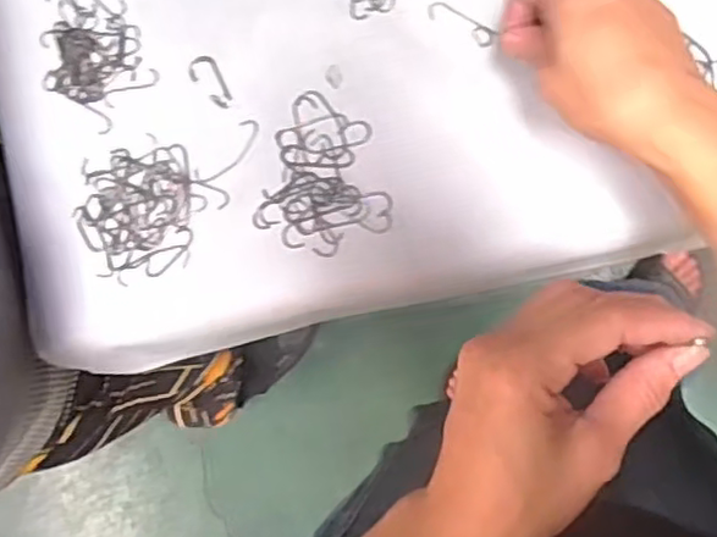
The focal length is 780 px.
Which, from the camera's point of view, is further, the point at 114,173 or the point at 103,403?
the point at 103,403

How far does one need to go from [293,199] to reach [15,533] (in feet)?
3.632

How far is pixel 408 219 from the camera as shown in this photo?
456mm

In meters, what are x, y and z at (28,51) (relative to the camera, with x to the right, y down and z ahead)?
(-0.210, -0.139, 0.499)

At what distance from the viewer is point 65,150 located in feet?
1.612

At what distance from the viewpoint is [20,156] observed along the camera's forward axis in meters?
0.502

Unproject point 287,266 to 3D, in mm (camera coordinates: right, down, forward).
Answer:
(-42, -1, 466)

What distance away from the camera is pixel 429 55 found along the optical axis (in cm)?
46.1

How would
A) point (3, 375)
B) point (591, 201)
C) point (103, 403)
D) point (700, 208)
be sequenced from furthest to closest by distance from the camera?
point (103, 403), point (3, 375), point (591, 201), point (700, 208)

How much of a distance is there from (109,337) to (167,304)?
4.7 centimetres

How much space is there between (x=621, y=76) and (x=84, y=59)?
335 mm

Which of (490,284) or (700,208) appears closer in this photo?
(700,208)

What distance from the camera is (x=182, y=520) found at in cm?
128.1

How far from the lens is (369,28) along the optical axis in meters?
0.466

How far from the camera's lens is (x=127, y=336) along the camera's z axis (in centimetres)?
49.1

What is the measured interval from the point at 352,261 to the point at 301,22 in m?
0.149

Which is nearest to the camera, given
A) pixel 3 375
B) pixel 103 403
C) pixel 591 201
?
pixel 591 201

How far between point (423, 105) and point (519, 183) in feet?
0.243

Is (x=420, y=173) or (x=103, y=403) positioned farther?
(x=103, y=403)

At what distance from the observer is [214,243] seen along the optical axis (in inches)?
18.74

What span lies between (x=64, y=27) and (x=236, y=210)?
0.542 ft

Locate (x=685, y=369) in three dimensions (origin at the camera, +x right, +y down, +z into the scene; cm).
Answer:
(12.0, 3.7, 28.5)

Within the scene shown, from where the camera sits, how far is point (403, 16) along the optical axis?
46.4cm
